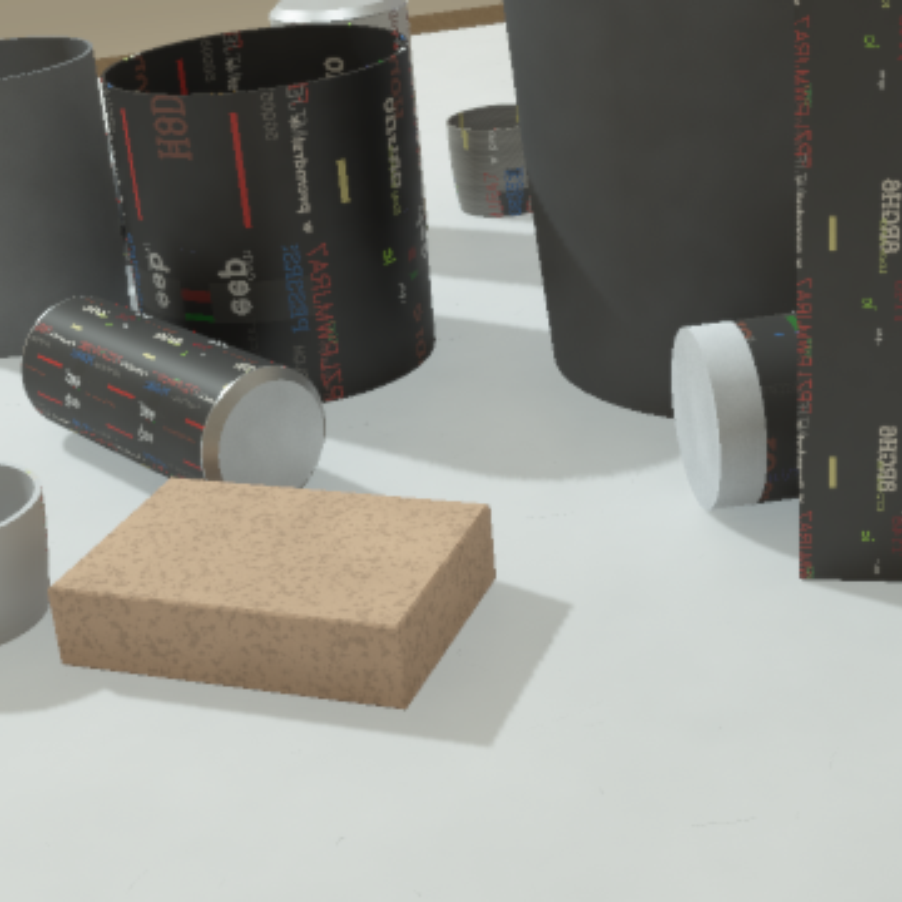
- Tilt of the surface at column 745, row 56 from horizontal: 87 degrees
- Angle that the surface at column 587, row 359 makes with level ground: 85 degrees
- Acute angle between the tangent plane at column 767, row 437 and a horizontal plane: 83 degrees
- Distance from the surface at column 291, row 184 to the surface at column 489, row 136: 0.25 metres
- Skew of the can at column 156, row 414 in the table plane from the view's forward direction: 39 degrees
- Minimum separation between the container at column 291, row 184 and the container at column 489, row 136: 0.13 metres
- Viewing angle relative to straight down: 66 degrees
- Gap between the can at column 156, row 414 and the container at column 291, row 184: 0.01 metres
